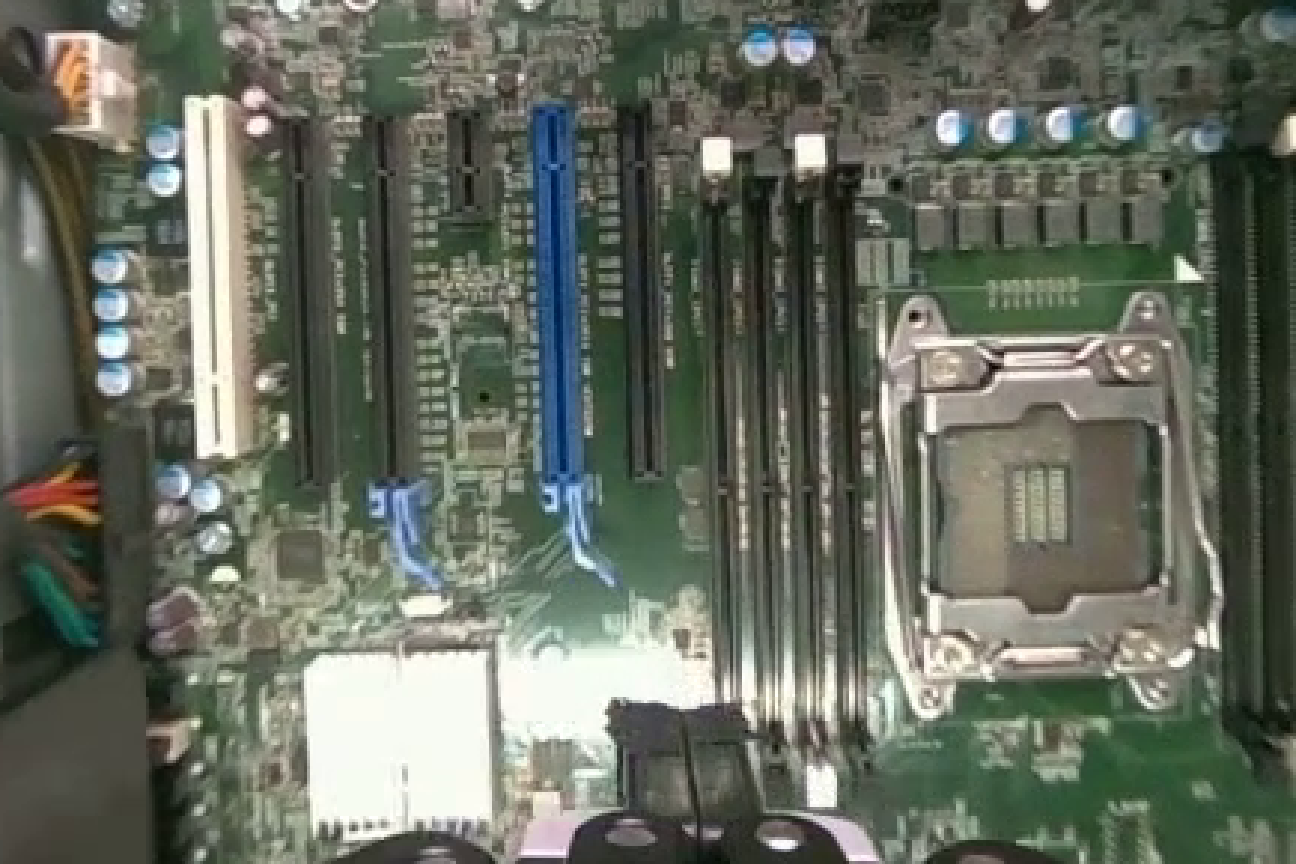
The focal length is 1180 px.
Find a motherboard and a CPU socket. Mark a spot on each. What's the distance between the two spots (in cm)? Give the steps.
Motherboard: pixel (791, 323), depth ≈ 28.7 cm
CPU socket: pixel (1050, 552), depth ≈ 28.6 cm
Gap across the image ≈ 8.5 cm
Depth gap = 28.7 - 28.6 = 0.1 cm
Total distance = sqrt(gap across the image^2 + depth gap^2) = sqrt(8.5^2 + 0.1^2) = 8.5 cm
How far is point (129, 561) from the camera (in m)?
0.278
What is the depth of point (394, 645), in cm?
29.1
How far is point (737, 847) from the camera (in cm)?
10.0
